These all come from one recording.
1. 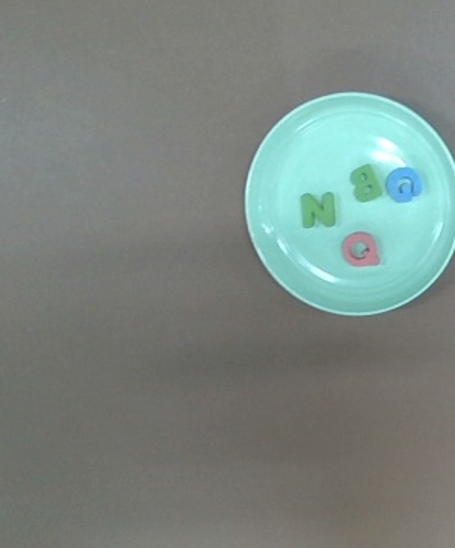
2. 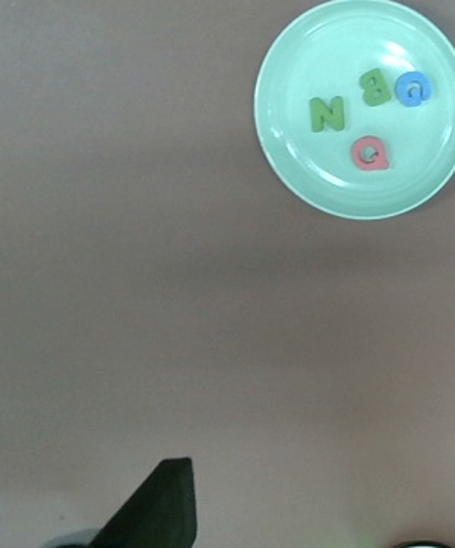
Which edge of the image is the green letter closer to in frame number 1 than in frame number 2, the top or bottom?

Bottom.

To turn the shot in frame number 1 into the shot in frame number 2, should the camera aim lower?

Yes.

